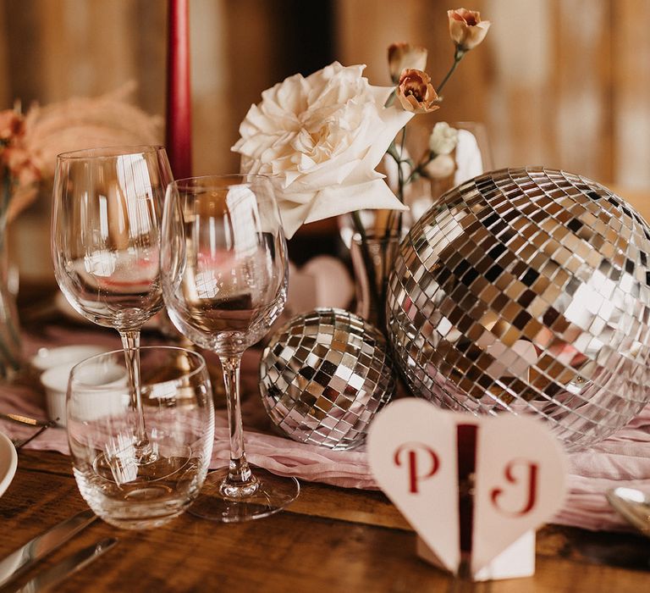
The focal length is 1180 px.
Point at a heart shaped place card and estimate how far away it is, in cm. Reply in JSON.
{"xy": [469, 484], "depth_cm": 62.6}
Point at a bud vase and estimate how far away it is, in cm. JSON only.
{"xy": [372, 274], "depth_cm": 82.9}
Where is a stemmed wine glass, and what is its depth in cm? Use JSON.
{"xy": [227, 309], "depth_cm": 69.7}
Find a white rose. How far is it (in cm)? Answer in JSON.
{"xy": [322, 143], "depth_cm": 73.2}
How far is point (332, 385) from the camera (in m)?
0.743
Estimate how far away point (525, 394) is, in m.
0.691
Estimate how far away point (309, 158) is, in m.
0.730
